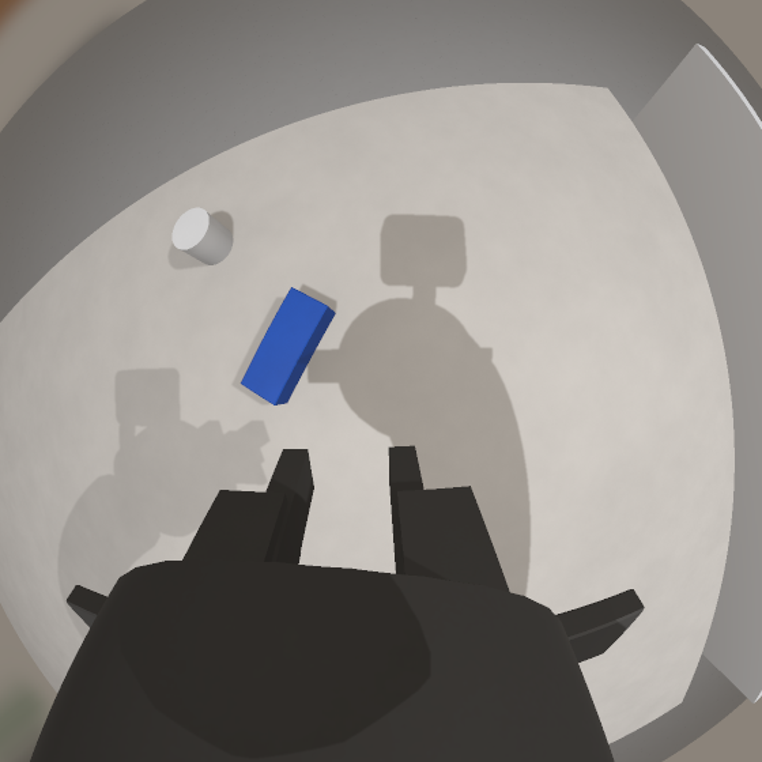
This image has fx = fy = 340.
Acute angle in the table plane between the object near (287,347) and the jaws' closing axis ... 59°
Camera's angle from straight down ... 4°
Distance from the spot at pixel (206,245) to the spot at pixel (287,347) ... 11 cm
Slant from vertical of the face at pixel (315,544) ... 90°
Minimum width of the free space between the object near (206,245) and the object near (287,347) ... 8 cm
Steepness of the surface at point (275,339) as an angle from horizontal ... 0°
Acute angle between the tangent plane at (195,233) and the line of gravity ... 89°
